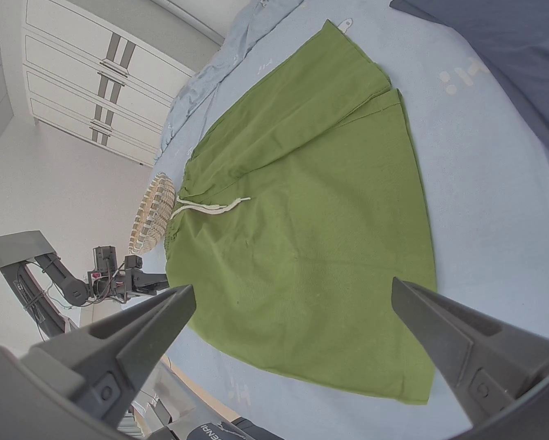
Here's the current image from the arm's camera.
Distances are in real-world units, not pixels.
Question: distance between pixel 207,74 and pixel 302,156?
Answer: My estimate is 771 millimeters.

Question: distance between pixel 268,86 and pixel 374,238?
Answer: My estimate is 361 millimeters.

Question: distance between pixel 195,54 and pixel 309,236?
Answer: My estimate is 1669 millimeters.

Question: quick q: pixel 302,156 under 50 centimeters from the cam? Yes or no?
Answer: Yes.

